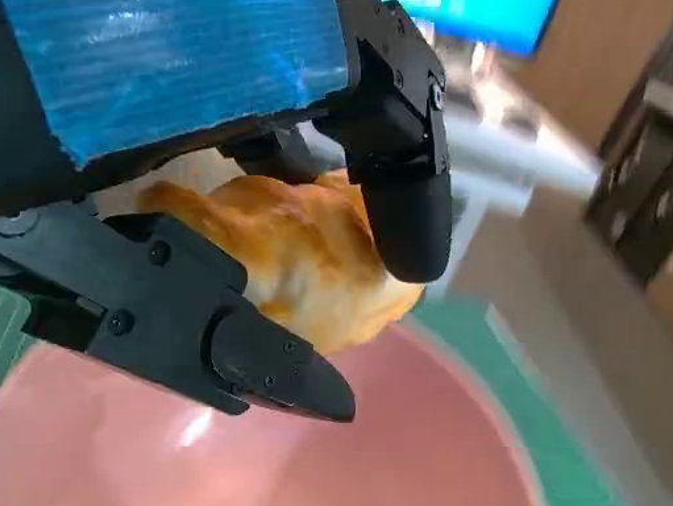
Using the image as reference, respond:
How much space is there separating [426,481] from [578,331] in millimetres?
2000

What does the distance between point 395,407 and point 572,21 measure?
11.790 feet

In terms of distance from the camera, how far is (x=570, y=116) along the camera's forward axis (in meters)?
3.216

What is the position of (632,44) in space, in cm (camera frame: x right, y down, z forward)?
(172.7, -121.7, 288.2)

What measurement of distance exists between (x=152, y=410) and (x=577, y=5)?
144.52 inches

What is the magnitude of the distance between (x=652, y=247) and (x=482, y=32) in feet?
6.303

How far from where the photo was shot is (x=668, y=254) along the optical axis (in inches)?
93.01

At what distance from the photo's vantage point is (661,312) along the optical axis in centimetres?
225.6

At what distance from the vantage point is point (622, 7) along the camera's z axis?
2911mm

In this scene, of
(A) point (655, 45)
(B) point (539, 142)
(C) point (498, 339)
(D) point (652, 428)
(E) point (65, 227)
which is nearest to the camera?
(E) point (65, 227)

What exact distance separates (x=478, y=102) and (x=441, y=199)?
102.0 centimetres

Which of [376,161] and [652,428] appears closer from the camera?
[376,161]

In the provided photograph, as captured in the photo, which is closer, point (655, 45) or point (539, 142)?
point (539, 142)

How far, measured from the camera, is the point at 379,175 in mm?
140

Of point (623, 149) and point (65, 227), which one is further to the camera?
point (623, 149)

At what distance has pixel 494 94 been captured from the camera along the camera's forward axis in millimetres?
1221

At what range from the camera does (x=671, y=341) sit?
2.182 meters

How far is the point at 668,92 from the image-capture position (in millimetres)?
2666

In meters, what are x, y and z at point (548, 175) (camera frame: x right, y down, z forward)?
(0.400, -0.145, 0.952)

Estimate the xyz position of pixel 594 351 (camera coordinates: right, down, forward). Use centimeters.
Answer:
(97.8, 37.2, 191.2)

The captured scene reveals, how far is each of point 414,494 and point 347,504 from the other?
0.123 ft

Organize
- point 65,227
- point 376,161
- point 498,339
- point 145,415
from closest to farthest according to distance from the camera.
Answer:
1. point 65,227
2. point 376,161
3. point 145,415
4. point 498,339

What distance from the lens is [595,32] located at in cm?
304.8
